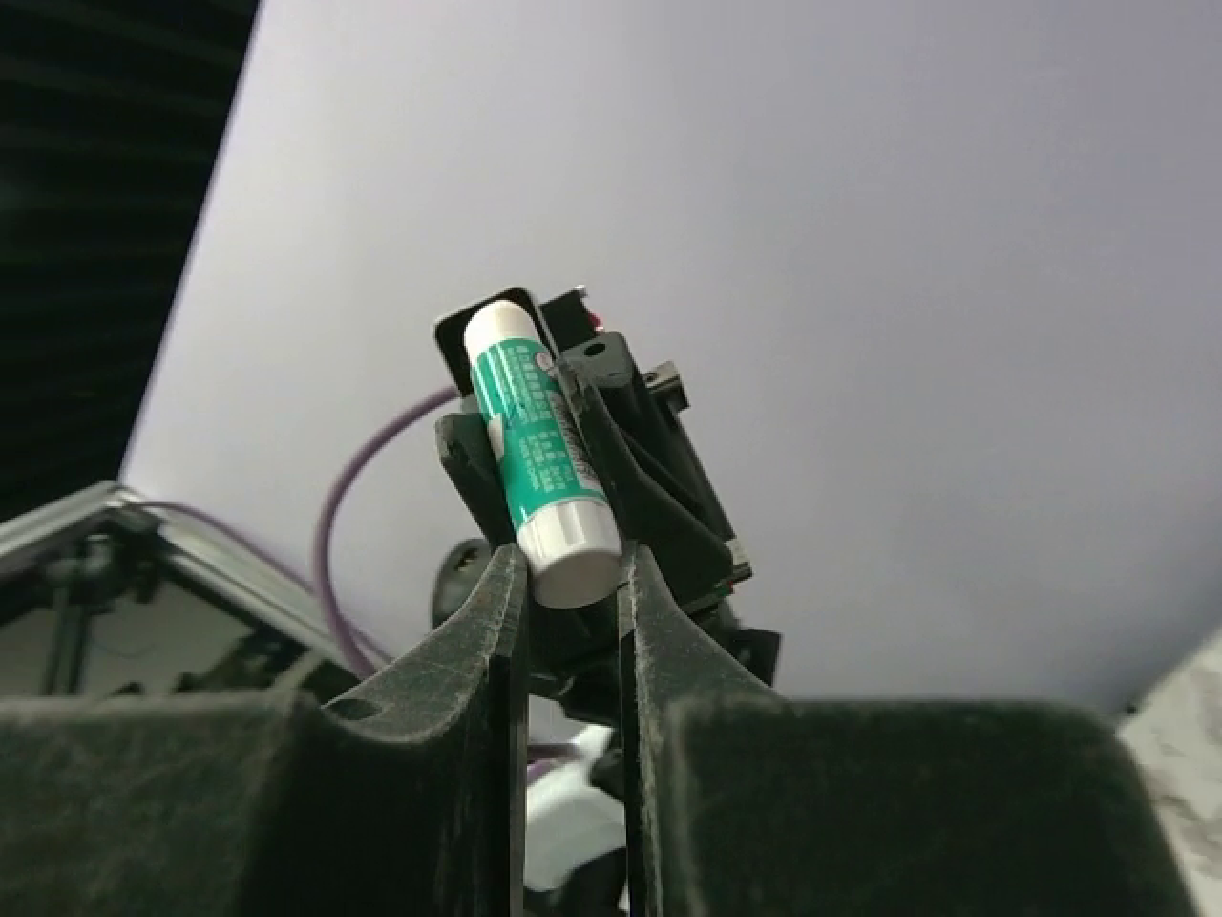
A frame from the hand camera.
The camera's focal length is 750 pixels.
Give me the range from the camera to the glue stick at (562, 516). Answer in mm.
140
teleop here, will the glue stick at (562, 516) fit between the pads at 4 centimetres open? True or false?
true
